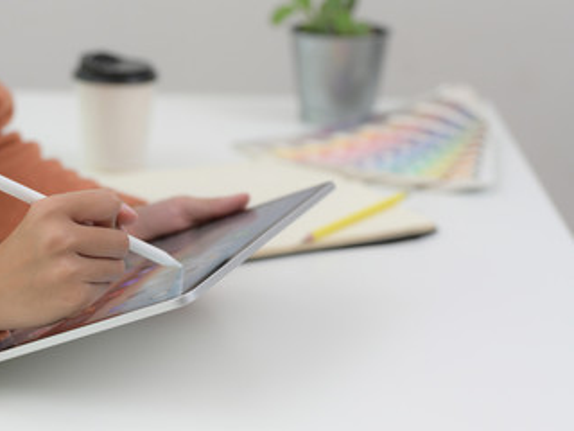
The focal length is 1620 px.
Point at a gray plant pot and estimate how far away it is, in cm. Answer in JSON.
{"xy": [338, 76], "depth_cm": 171.5}
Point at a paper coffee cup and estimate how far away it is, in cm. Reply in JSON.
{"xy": [113, 110], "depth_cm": 153.7}
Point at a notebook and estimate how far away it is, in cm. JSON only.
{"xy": [282, 184], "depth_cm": 143.2}
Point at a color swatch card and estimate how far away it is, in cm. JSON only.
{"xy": [404, 144], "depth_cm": 158.7}
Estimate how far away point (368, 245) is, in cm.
133.0
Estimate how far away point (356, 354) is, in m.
1.132
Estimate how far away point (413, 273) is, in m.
1.269
